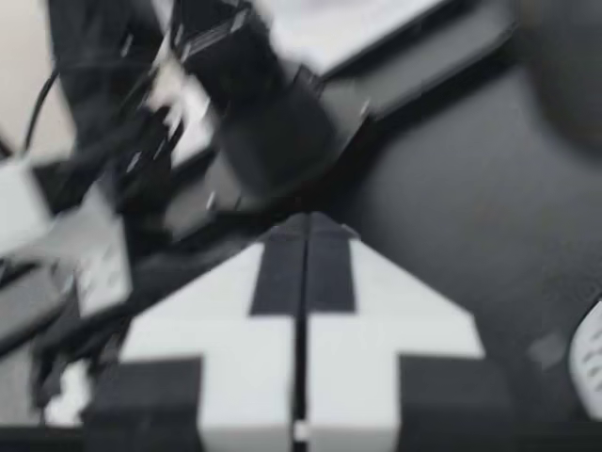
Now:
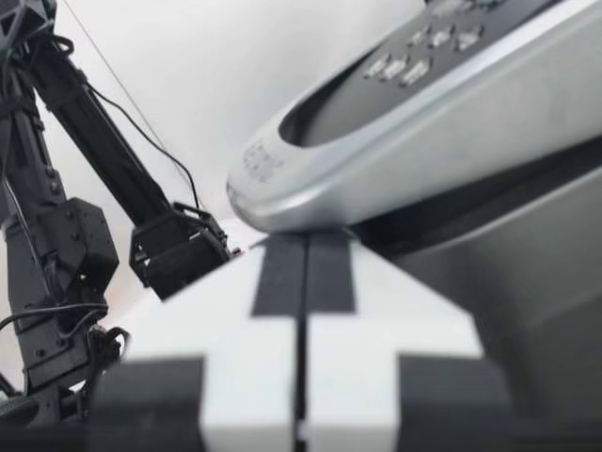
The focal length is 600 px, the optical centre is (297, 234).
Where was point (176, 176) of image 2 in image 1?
out of view
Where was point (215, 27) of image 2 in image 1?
out of view
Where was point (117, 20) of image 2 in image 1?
out of view
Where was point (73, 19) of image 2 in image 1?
out of view
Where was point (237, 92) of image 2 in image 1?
out of view
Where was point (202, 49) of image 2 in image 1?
out of view
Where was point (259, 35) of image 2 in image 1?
out of view
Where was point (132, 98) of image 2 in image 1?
out of view
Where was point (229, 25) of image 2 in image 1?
out of view
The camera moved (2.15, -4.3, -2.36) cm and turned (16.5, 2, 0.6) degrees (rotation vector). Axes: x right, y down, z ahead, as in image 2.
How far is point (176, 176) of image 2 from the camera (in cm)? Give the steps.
Same point in image 1: out of view, so can't triangulate
Depth by eye ~ 89.9 cm
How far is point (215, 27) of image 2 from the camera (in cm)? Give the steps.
Same point in image 1: out of view, so can't triangulate
Depth by eye ~ 77.1 cm
